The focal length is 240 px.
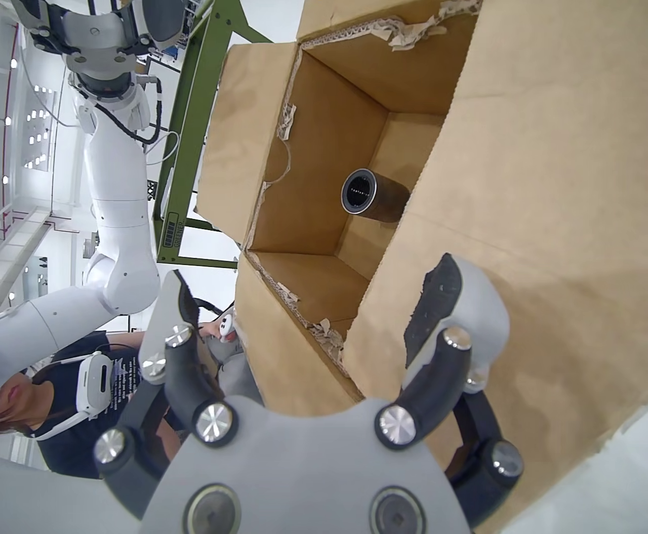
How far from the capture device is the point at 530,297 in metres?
0.082

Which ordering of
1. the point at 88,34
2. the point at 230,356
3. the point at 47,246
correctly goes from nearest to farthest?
the point at 88,34 < the point at 230,356 < the point at 47,246

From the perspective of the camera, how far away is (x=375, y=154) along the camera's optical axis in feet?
1.104

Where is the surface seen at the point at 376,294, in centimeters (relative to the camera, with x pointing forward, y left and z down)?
(12.9, -3.3, 2.0)

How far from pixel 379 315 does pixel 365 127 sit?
274 millimetres

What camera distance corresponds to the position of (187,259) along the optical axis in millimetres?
734

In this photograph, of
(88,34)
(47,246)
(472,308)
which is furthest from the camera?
(47,246)

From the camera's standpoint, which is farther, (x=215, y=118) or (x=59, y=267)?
(x=59, y=267)

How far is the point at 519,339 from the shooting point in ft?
0.278

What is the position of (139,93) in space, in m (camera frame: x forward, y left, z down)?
(0.333, 0.253, -0.236)

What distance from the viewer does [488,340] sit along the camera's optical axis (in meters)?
0.073

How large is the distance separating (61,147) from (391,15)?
6.567m

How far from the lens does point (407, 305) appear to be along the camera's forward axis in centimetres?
11.6

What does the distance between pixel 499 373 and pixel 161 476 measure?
0.117m

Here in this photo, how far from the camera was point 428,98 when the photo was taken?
0.763 feet

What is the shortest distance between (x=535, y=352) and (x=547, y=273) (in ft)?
0.097

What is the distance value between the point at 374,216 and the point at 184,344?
241 millimetres

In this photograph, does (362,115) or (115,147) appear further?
(115,147)

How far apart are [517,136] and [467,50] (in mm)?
109

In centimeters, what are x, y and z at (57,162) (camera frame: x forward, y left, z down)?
(422.9, 485.4, -178.4)

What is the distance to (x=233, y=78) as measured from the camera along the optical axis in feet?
0.940

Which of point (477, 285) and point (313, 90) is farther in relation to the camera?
point (313, 90)

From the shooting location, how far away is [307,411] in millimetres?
186
